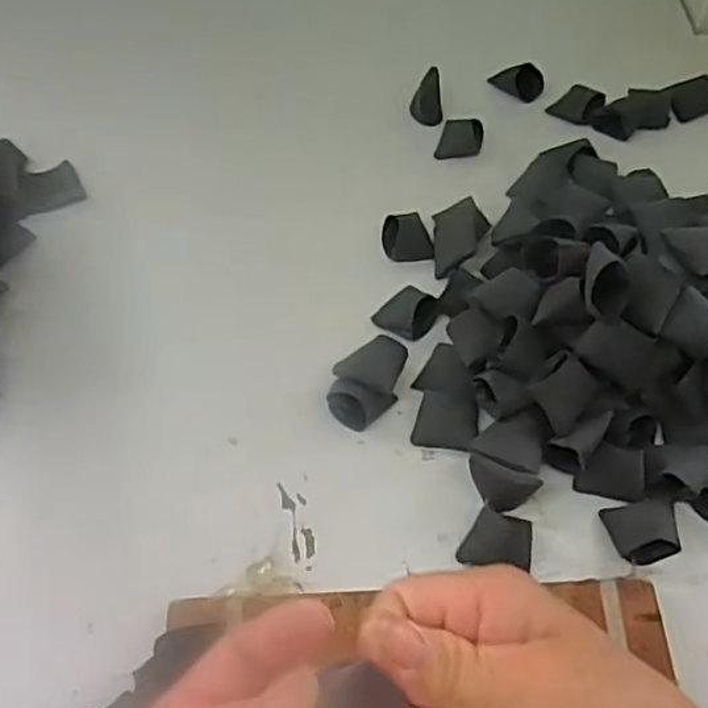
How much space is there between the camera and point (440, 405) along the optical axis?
48.9 centimetres

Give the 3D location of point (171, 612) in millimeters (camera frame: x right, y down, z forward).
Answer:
(-102, 145, 431)

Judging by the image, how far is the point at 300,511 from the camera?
0.473 m

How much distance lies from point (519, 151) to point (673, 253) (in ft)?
0.656

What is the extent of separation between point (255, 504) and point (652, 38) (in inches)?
22.93

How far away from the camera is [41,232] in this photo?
601mm

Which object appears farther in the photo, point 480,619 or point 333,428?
point 333,428

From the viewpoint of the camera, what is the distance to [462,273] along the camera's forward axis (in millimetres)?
555

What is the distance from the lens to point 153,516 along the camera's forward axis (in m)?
0.468

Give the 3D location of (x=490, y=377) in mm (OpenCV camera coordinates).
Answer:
(85, 14, 476)

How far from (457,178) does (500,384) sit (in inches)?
8.80

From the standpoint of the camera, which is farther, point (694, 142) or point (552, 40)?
point (552, 40)

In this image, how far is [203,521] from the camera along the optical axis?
465mm

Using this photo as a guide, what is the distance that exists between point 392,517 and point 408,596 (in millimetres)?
224

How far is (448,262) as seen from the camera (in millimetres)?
557

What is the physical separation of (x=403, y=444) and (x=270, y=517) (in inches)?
3.81

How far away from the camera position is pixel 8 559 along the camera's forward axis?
1.506 feet

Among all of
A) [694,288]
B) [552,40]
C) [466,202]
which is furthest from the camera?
[552,40]

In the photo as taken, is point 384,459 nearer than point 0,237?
Yes

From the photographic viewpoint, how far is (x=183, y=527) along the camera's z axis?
463mm

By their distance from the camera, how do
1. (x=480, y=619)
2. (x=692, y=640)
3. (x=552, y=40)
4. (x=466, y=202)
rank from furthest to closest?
(x=552, y=40), (x=466, y=202), (x=692, y=640), (x=480, y=619)

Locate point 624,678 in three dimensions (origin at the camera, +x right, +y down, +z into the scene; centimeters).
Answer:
(8.0, 9.5, 22.3)

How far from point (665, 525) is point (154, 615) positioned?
299mm
